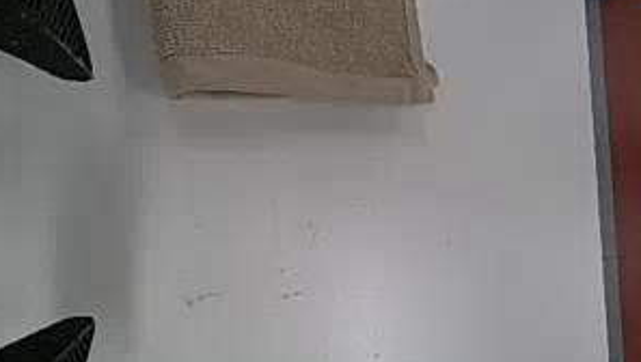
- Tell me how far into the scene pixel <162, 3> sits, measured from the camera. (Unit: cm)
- ~20.6 centimeters
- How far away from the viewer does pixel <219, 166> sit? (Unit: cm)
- ~22.8 centimeters
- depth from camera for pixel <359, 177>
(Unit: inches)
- ~10.6 inches
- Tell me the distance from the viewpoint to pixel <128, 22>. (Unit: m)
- ~0.211 meters
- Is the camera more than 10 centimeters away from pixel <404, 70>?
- yes
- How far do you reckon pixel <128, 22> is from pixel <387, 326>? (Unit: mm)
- ~212 millimeters
